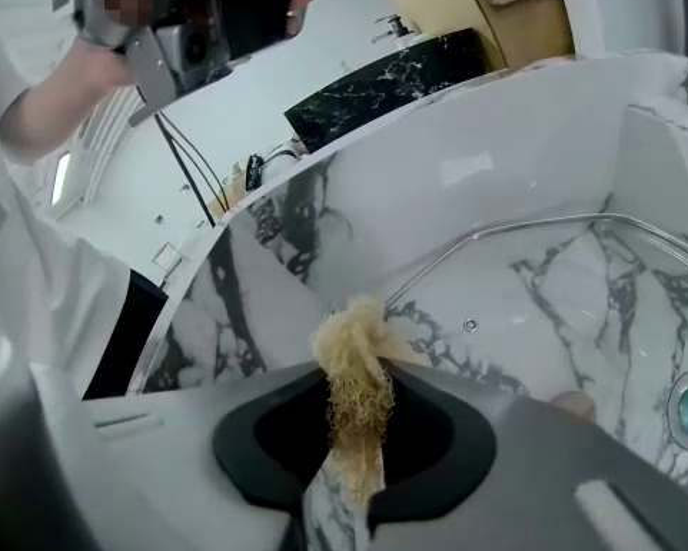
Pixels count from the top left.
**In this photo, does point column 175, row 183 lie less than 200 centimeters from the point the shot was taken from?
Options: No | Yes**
No

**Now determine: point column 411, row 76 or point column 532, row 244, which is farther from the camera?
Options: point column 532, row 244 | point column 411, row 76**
point column 411, row 76

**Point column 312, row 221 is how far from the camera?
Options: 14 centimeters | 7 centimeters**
14 centimeters

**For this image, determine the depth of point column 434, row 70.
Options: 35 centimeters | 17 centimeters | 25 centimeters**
35 centimeters

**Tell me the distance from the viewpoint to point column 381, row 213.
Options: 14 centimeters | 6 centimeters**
14 centimeters

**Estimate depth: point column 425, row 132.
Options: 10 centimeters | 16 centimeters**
10 centimeters

